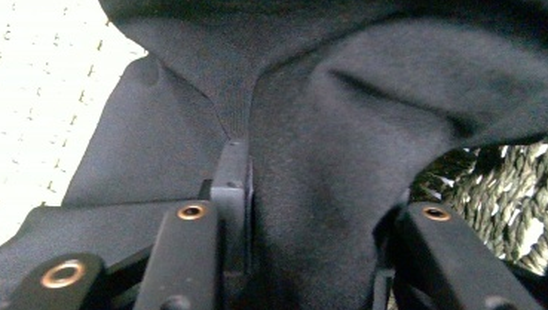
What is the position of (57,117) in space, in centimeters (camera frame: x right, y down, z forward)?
(-10.9, -1.9, 16.1)

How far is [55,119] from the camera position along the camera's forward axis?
161 mm

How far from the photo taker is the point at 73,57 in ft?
0.52

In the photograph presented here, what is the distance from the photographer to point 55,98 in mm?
160

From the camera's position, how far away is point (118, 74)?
157mm

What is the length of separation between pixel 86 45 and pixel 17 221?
3.92 inches

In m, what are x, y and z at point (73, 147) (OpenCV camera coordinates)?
(-0.101, -0.004, 0.162)

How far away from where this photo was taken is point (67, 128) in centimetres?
16.1

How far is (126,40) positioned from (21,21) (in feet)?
0.17

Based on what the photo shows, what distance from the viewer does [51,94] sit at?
0.16 meters

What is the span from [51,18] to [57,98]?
38 millimetres

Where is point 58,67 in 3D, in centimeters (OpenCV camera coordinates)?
(-10.6, -4.3, 15.8)

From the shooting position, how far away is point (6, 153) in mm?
164

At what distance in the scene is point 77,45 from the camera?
0.515 feet

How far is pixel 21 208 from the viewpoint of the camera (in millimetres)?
166

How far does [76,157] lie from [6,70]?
54mm
